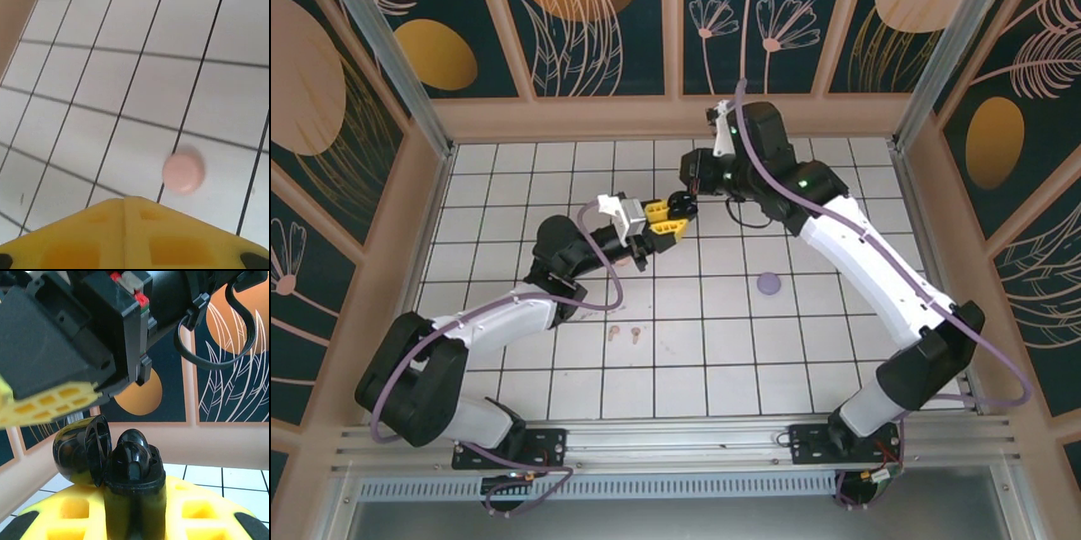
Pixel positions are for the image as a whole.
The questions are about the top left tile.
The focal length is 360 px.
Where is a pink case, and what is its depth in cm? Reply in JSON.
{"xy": [183, 172], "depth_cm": 41.6}
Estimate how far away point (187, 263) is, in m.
0.072
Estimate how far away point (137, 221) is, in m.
0.076
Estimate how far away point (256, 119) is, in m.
0.411
